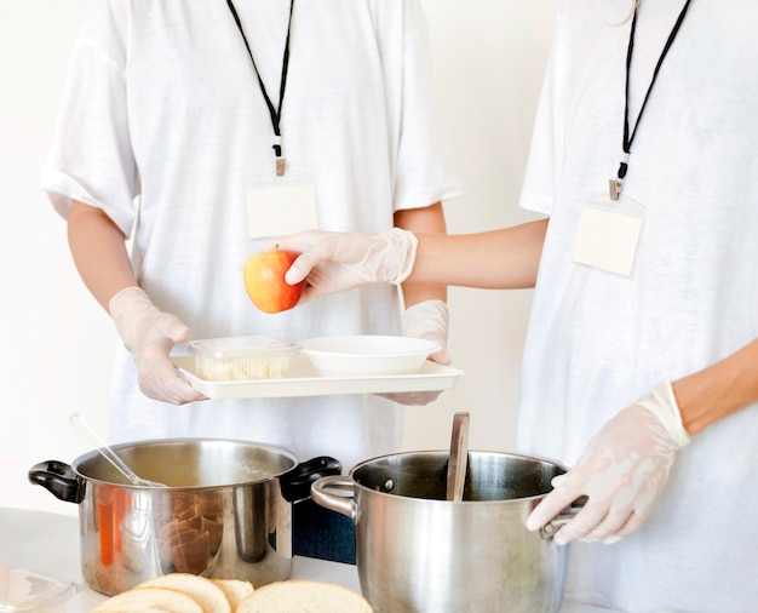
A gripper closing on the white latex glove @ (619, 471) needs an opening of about 0.10 meters.
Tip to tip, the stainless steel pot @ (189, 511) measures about 0.33 meters.
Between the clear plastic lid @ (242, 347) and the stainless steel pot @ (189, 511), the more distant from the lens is the clear plastic lid.
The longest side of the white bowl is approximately 0.17 meters.
